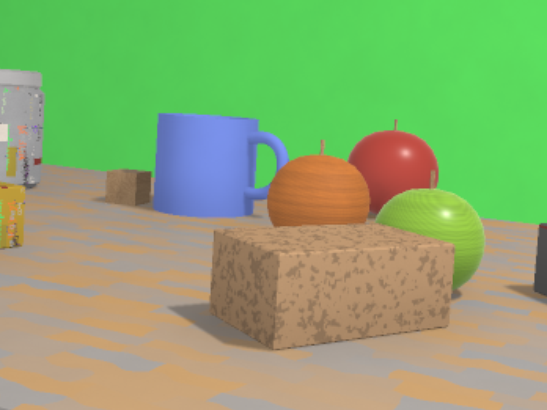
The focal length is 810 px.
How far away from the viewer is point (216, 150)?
651 millimetres

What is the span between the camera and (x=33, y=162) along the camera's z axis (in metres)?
0.761

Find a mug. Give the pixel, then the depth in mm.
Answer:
(209, 165), 652 mm

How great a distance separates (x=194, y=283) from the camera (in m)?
0.430

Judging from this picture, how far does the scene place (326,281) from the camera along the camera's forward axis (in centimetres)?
33.1

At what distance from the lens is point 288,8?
1.044 metres

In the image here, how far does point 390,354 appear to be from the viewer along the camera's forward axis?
325mm

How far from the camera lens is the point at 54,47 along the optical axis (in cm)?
124.2

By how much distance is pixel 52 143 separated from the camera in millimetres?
1259
